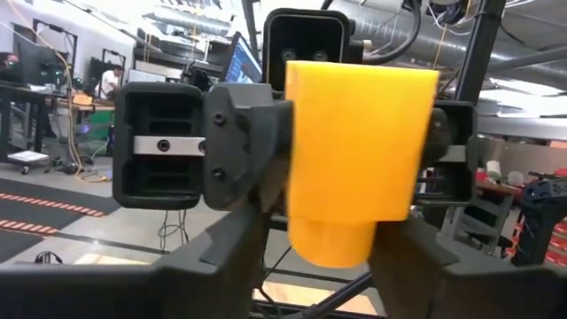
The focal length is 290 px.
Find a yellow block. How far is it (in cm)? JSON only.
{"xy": [363, 105], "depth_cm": 6.2}
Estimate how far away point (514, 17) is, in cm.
323.4
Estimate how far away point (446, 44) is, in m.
3.48
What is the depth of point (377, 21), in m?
3.49
